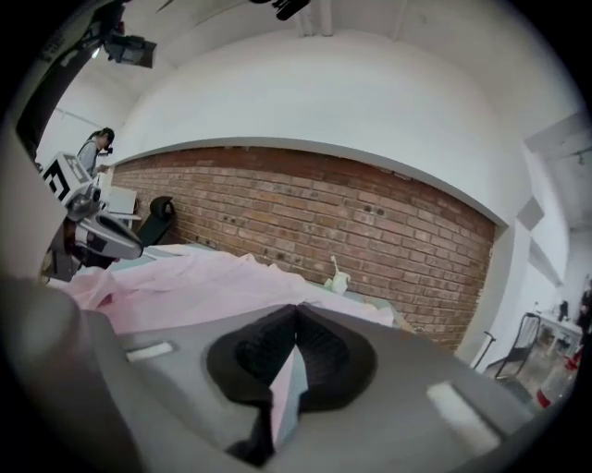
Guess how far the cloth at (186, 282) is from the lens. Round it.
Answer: About 36 centimeters
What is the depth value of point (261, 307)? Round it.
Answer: About 36 centimeters
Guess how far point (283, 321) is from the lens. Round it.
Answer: About 9 centimeters
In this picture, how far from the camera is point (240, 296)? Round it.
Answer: About 39 centimeters
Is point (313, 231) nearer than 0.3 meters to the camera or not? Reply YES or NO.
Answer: NO
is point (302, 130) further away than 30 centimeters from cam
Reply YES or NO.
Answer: YES
